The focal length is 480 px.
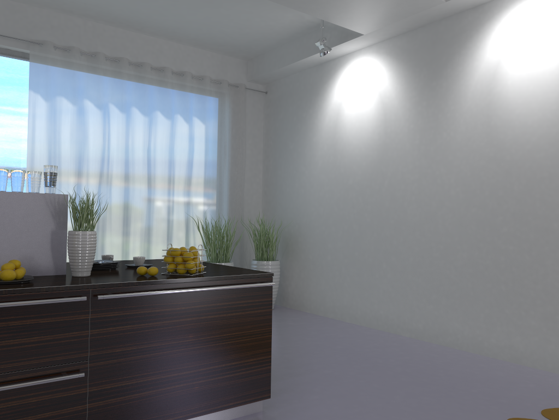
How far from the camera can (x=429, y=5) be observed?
14.8ft

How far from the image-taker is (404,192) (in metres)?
5.11

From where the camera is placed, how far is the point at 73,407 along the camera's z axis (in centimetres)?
227

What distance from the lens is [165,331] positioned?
2.55 metres

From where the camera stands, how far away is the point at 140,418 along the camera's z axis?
8.08ft

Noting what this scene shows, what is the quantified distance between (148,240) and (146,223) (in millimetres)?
220

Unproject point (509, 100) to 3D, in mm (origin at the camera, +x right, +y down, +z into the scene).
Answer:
(2011, -952, 4232)

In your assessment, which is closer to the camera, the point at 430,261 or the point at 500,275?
the point at 500,275

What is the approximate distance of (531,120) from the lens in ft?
13.4

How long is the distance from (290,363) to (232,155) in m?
3.58

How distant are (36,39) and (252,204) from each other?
3393 millimetres

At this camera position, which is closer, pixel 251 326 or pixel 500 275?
pixel 251 326

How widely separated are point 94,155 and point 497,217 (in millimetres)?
4379

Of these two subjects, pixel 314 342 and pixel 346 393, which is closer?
pixel 346 393

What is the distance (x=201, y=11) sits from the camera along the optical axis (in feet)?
17.7

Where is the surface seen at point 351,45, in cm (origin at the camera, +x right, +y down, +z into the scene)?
(83, -188, 555)

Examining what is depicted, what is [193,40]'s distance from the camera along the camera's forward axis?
630 cm

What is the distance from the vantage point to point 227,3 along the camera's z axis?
5.20 meters

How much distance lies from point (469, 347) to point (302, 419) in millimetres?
2264

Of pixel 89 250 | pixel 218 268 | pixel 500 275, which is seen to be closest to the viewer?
pixel 89 250

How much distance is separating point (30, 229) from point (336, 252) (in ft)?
12.8

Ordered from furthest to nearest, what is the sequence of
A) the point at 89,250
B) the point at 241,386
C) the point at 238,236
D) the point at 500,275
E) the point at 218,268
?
the point at 238,236
the point at 500,275
the point at 218,268
the point at 241,386
the point at 89,250

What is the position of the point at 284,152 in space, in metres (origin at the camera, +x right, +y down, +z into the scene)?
(0.07, -0.81, 6.78)
